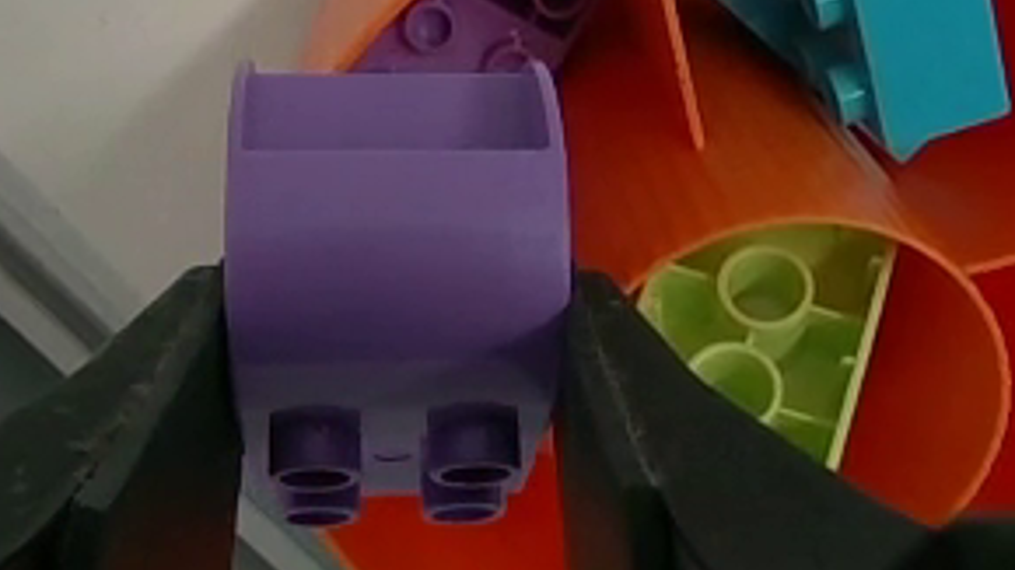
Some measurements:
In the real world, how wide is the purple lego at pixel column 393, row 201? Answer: 3 centimeters
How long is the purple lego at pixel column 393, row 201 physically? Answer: 5 centimeters
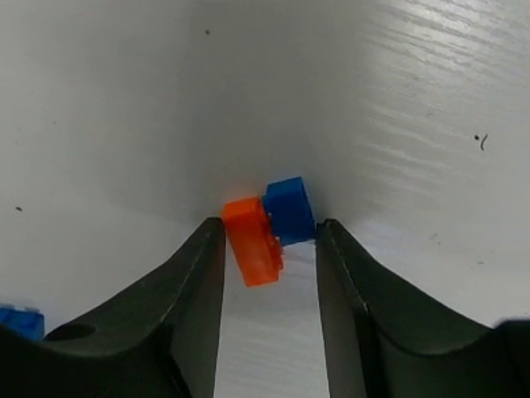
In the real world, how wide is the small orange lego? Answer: 1 centimeter
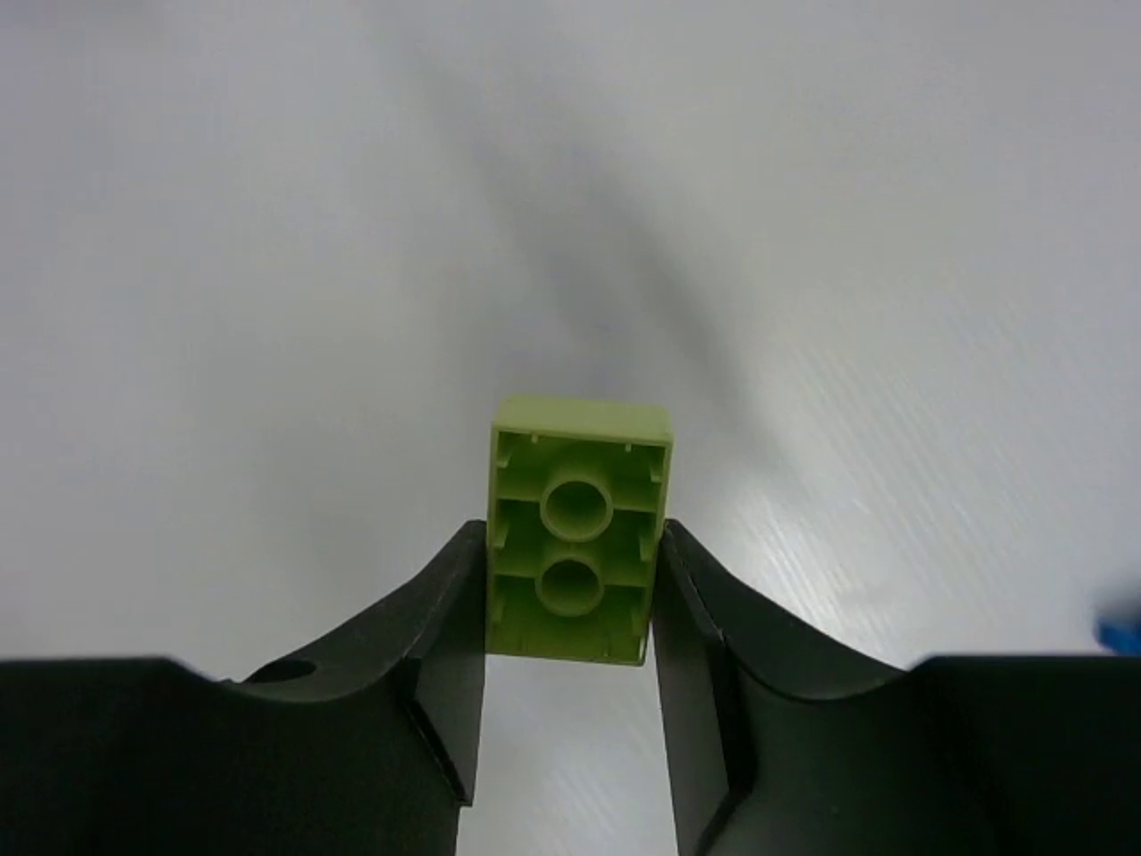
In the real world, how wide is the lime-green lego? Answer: 3 centimeters
